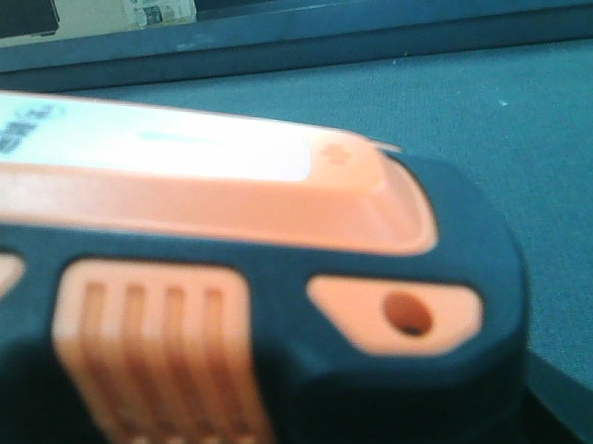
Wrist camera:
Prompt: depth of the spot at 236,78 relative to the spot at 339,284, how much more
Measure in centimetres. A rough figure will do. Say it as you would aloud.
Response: sixty-three centimetres

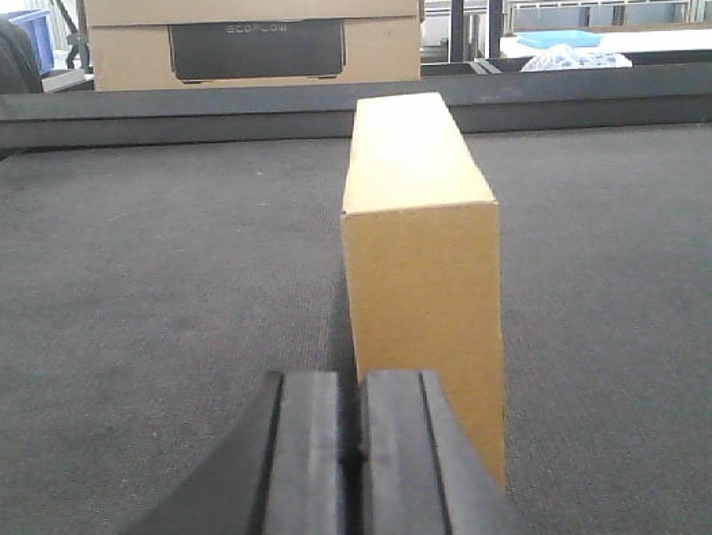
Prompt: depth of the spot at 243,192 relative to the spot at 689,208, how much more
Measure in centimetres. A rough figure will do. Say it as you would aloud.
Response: ten centimetres

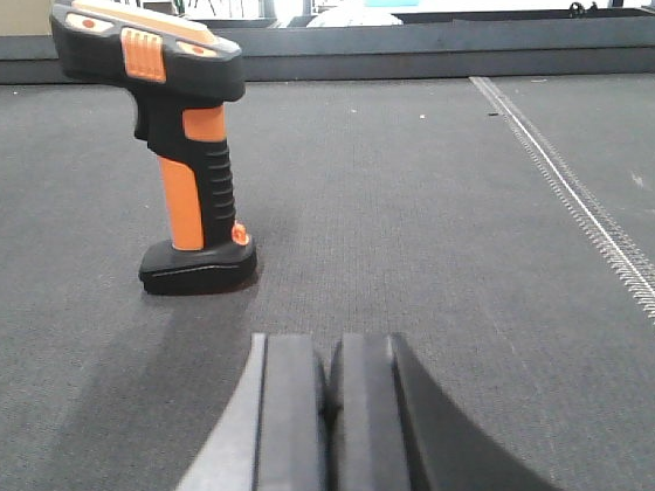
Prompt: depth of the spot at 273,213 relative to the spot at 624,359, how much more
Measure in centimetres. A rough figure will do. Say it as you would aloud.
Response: eighteen centimetres

